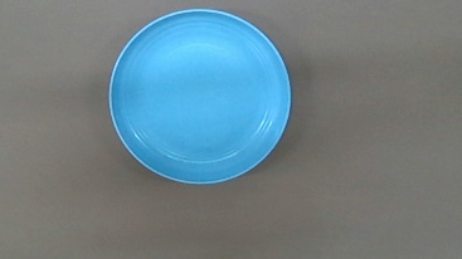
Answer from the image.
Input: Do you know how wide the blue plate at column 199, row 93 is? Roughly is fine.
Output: About 20 cm.
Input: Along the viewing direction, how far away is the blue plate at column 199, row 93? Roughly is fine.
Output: Around 55 cm.
